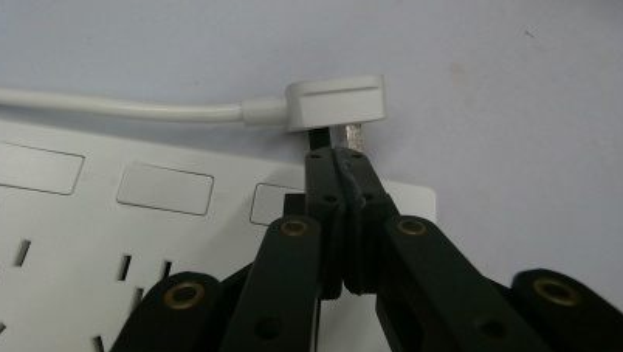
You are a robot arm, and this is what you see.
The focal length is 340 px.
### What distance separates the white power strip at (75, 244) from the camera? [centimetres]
10.5

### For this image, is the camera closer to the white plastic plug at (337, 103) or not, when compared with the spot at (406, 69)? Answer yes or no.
Yes.

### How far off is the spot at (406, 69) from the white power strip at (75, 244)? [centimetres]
15.4

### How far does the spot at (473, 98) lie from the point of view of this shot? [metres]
0.164

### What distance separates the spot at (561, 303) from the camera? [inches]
2.2

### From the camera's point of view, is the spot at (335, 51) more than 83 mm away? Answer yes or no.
Yes.

